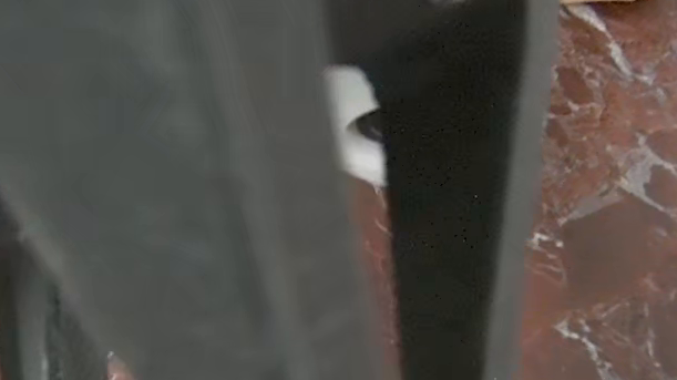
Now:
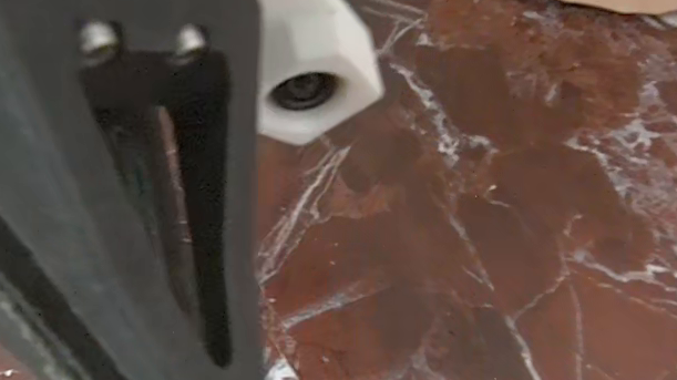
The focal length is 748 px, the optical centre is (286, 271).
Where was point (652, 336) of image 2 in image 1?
[533, 295]
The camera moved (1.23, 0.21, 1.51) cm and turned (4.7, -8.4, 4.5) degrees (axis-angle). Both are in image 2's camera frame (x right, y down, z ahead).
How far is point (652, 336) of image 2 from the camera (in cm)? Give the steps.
In image 1: (533, 295)
Lens distortion: small
Corrected for the turn = (533, 295) rotated by (-4.7, 8.4, -4.5) degrees = (667, 335)
Shift in x = 667 − 652 = 15 px
Pixels from centre = 667 − 286 = 381 px
Depth = (focal length × move right − pixels from centre × move ahead) / shift = (748 × 1.23 − 381 × 1.51) / 15 = (920.04 − 575.31) / 15 = 344.73 / 15 = 23.0 cm
